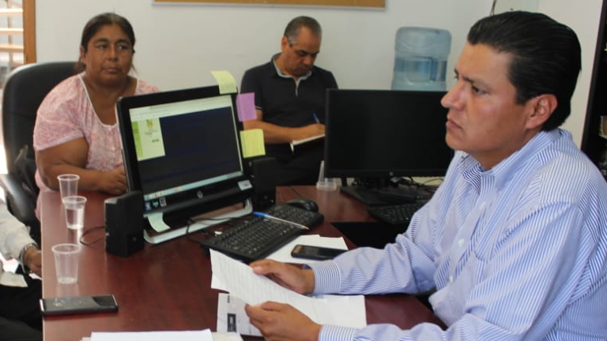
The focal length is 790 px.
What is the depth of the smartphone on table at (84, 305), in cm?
169.4
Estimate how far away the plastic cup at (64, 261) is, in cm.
190.4
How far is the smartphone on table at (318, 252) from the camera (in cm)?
208.2
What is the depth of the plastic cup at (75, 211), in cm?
224.8
